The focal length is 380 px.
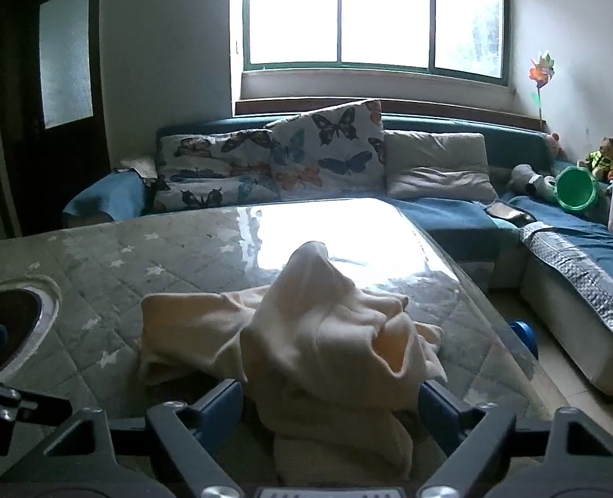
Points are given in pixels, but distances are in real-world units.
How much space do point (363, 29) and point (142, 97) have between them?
1629 mm

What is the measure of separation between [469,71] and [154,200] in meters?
2.48

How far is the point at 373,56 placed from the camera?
2.52m

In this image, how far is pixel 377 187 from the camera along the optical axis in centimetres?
186.5

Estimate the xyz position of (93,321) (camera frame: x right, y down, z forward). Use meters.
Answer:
(-0.229, 0.070, 0.349)

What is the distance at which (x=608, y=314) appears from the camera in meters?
0.91

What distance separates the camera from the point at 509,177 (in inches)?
75.62

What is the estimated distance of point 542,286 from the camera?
4.324ft

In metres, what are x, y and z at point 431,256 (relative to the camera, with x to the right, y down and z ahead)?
(0.155, 0.007, 0.449)

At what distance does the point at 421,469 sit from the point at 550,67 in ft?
8.16

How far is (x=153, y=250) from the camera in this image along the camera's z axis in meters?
0.50

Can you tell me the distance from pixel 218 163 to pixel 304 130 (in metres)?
0.45

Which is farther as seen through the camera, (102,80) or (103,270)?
(102,80)

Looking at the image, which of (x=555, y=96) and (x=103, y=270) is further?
(x=555, y=96)

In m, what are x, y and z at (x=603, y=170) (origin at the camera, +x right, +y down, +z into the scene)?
(1.570, -0.488, 1.519)

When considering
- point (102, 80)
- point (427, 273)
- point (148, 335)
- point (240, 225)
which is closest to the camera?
point (148, 335)

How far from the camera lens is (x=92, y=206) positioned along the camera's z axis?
1289 millimetres

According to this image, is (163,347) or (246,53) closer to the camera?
(163,347)

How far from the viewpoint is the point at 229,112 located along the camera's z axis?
1985 millimetres

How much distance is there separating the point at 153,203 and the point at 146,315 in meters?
1.56

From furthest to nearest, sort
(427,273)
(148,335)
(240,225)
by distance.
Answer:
(240,225) > (427,273) > (148,335)

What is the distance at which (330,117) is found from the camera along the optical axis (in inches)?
71.42

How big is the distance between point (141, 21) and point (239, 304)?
214.8 centimetres
